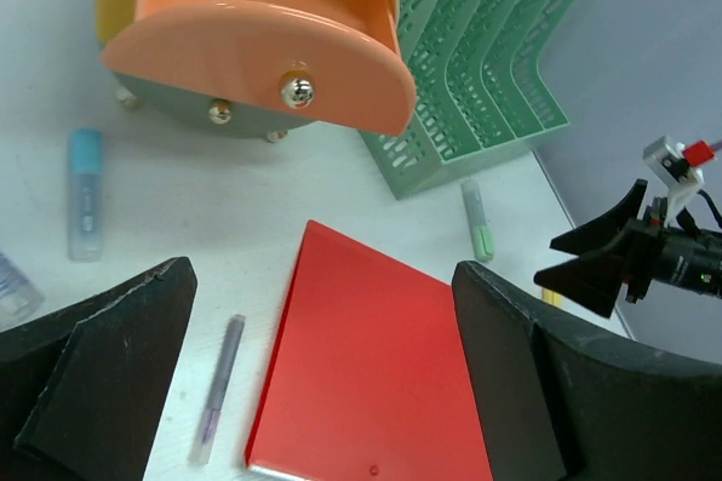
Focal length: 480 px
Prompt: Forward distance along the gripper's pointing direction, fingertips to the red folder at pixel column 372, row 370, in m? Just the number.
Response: 0.095

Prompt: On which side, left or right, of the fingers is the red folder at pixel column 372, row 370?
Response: right

